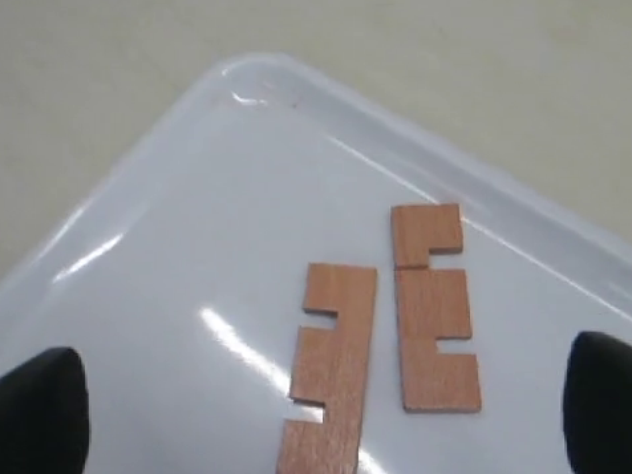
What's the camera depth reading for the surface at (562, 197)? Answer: 25.3 centimetres
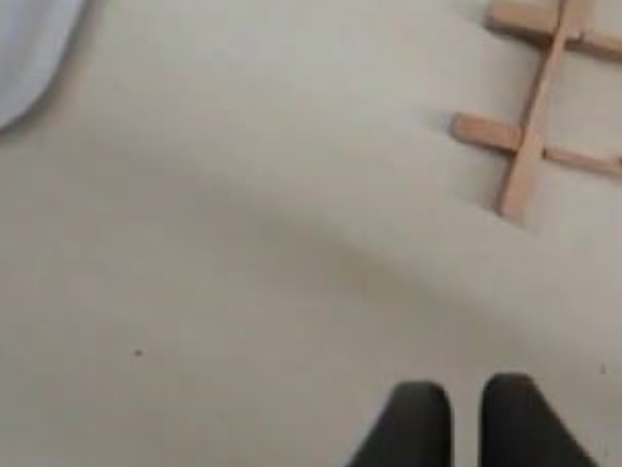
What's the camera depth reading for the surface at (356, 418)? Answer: 29.4 centimetres
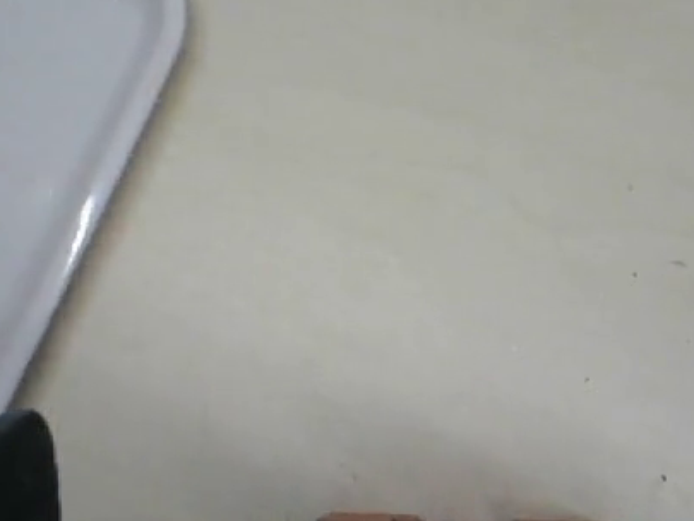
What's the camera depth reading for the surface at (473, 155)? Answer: 25.3 centimetres
